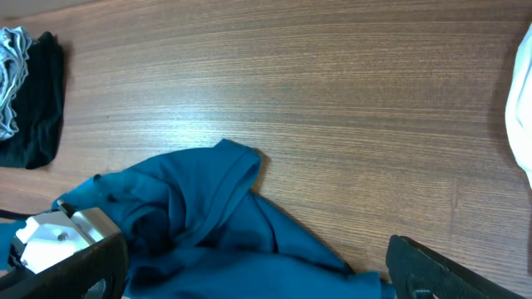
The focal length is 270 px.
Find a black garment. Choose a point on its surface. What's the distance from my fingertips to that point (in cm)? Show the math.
Where the fingertips would meet: pixel (262, 247), depth ≈ 9.5 cm
Black garment: pixel (28, 150), depth ≈ 47.4 cm
Ahead = object depth − fingertip depth = 47.4 − 9.5 = 37.9 cm
Right of the fingertips ≈ -41.7 cm
Down from the fingertips ≈ -3.1 cm
Total distance = √(ahead² + right² + down²) = √(37.9² + (-41.7)² + (-3.1)²) = 56.4 cm
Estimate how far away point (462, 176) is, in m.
0.27
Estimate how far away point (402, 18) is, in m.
0.31
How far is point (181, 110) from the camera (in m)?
0.40
